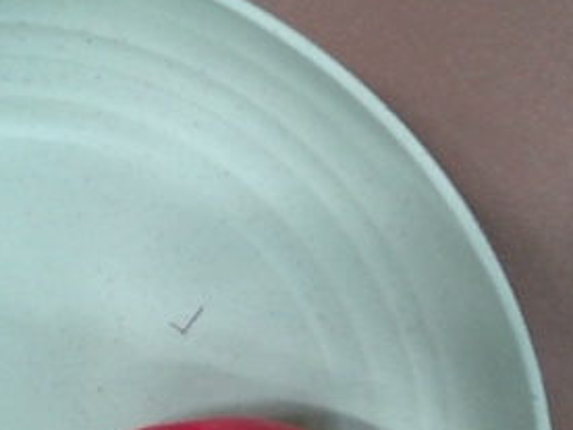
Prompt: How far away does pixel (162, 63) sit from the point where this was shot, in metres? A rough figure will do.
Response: About 0.16 m

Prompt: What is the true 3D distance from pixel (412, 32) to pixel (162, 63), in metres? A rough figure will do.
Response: About 0.05 m

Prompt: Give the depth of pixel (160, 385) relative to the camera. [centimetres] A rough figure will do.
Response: About 18 cm

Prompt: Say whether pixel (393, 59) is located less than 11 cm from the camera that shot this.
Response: No

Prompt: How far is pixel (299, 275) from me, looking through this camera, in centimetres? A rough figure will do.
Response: About 17 cm

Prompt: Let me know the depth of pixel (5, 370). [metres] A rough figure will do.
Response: About 0.18 m

